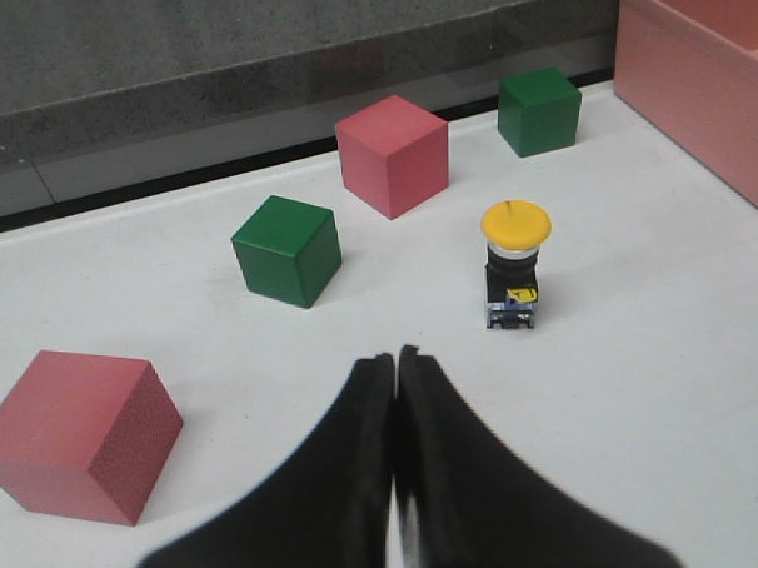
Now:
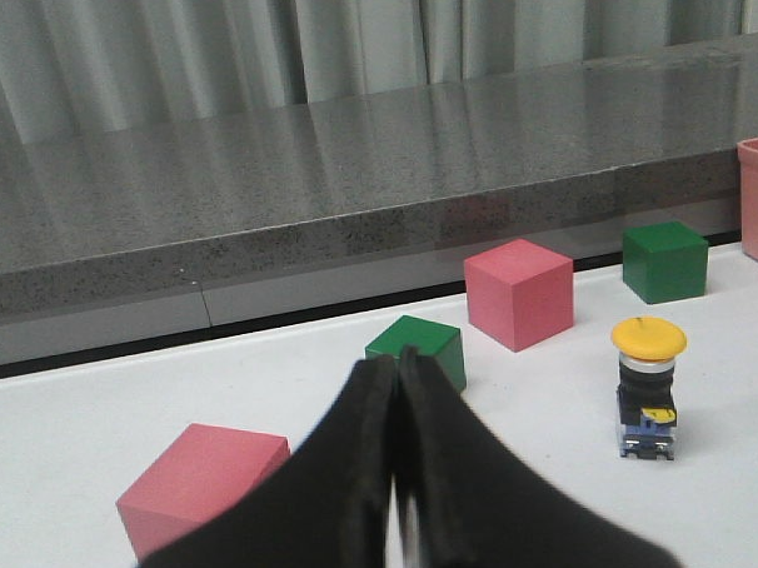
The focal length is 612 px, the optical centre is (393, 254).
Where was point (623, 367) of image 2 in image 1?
[491, 253]
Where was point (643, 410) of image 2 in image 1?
[508, 291]
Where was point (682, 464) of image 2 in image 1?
[541, 332]
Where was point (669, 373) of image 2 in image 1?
[533, 257]
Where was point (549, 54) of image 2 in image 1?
out of view
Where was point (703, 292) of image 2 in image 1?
[573, 141]
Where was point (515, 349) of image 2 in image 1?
[391, 217]
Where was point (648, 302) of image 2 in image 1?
[521, 155]
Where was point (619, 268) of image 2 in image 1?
[495, 115]
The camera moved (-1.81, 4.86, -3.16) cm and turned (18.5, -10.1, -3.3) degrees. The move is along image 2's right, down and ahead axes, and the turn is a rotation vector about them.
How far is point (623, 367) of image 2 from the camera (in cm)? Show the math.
Same point in image 1: (491, 253)
Lens distortion: small
With the camera's turn undone = (491, 253) rotated by (-18.5, 10.1, 3.3) degrees = (610, 473)
Shift in y = 473 - 367 = 106 px
Pixels from centre = 473 - 254 = 219 px
Depth = (focal length × move down - pixels from centre × move ahead) / shift = (612 × 4.86 - 219 × (-3.16)) / 106 = (2974.32 - (-692.04)) / 106 = 3666.36 / 106 = 34.6 cm
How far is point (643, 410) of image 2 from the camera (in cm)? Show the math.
Same point in image 1: (508, 291)
Lens distortion: small
With the camera's turn undone = (508, 291) rotated by (-18.5, 10.1, 3.3) degrees = (631, 520)
Shift in y = 520 - 410 = 110 px
Pixels from centre = 520 - 254 = 266 px
Depth = (focal length × move down - pixels from centre × move ahead) / shift = (612 × 4.86 - 266 × (-3.16)) / 110 = (2974.32 - (-840.56)) / 110 = 3814.88 / 110 = 34.7 cm
